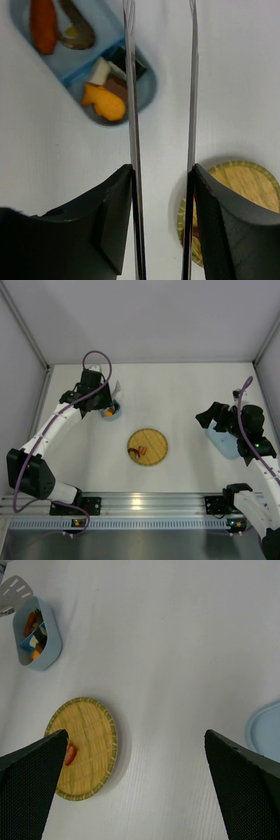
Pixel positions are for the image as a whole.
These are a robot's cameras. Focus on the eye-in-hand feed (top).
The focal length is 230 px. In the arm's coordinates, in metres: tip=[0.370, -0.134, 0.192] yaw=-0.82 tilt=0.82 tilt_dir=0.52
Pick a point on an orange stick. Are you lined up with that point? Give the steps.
Orange stick: pixel (43, 26)
Spot straight below the gripper: (134, 144)
Offset right in the picture ≈ -0.107 m
Offset up in the picture ≈ 0.148 m
Picture right, in the arm's axes = (cos(yaw), sin(yaw)) = (cos(-0.82), sin(-0.82)) = (0.682, -0.731)
Picture up, in the arm's axes = (-sin(yaw), cos(yaw)) = (0.731, 0.682)
Move = offset right × picture right + offset up × picture up = -0.107 × (0.682, -0.731) + 0.148 × (0.731, 0.682) = (0.035, 0.179) m
Target = tip + move = (0.370, -0.134) + (0.035, 0.179) = (0.405, 0.045) m
Distance to move = √(0.035² + 0.179²) = 0.182 m
Lined up (within 0.02 m)? 0.182 ≥ 0.02, so no
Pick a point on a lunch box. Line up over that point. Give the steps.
Lunch box: pixel (70, 57)
Spot straight below the gripper: (134, 144)
Offset right in the picture ≈ -0.079 m
Offset up in the picture ≈ 0.115 m
Picture right, in the arm's axes = (cos(yaw), sin(yaw)) = (cos(-0.82), sin(-0.82)) = (0.682, -0.731)
Picture up, in the arm's axes = (-sin(yaw), cos(yaw)) = (0.731, 0.682)
Move = offset right × picture right + offset up × picture up = -0.079 × (0.682, -0.731) + 0.115 × (0.731, 0.682) = (0.030, 0.136) m
Target = tip + move = (0.370, -0.134) + (0.030, 0.136) = (0.400, 0.002) m
Distance to move = √(0.030² + 0.136²) = 0.139 m
Lined up already (within 0.02 m)? 0.139 ≥ 0.02, so no
